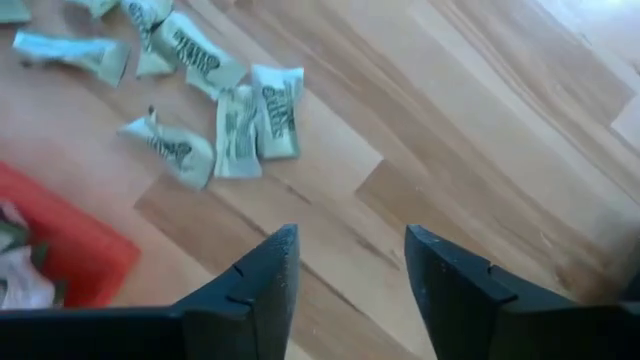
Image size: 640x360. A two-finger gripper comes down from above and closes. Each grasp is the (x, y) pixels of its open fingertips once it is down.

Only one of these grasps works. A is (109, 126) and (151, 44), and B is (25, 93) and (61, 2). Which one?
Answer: B

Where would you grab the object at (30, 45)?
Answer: [[24, 89], [66, 6]]

